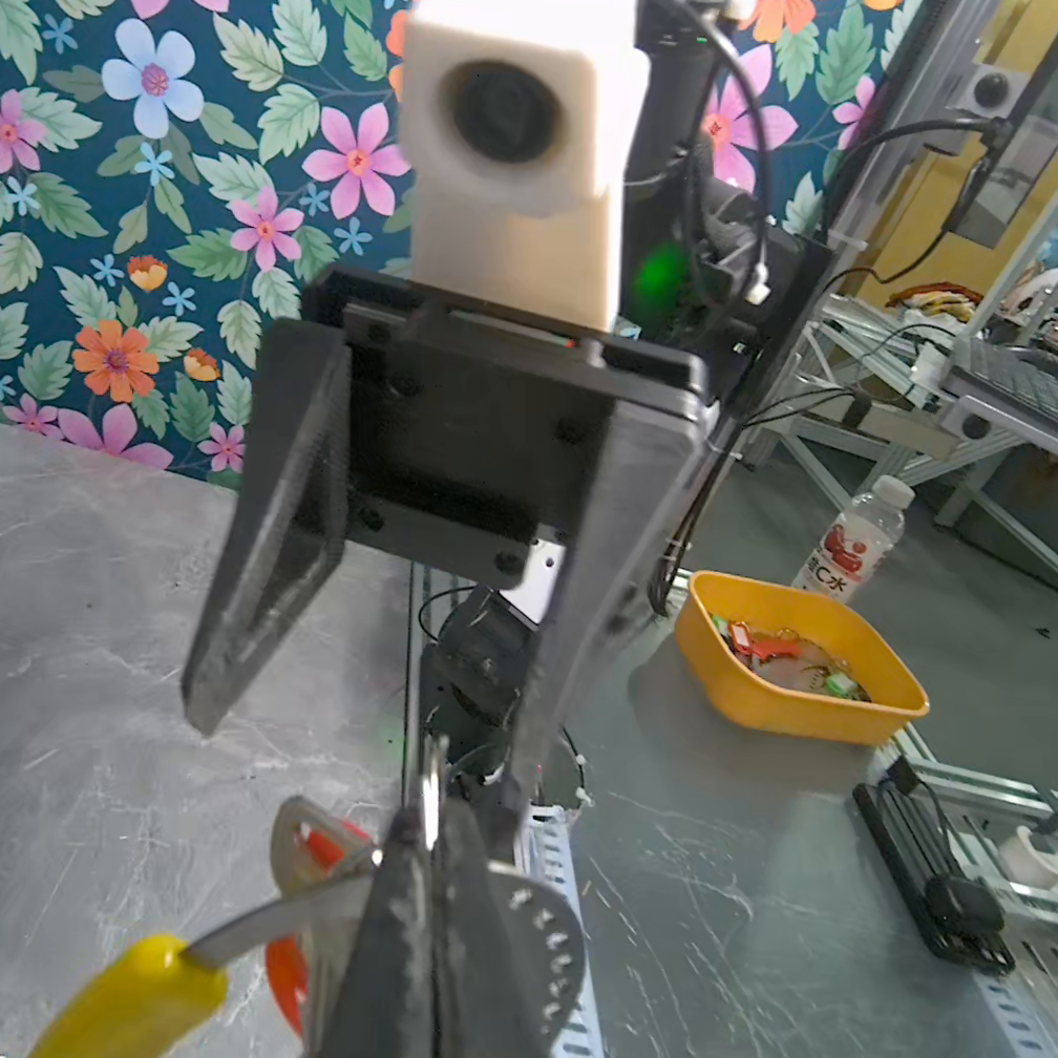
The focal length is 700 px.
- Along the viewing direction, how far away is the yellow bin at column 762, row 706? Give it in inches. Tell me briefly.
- Somewhere near 26.5 inches.
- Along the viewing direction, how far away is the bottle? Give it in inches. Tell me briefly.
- Roughly 33.2 inches.
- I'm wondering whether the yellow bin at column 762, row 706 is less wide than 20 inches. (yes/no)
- Yes.
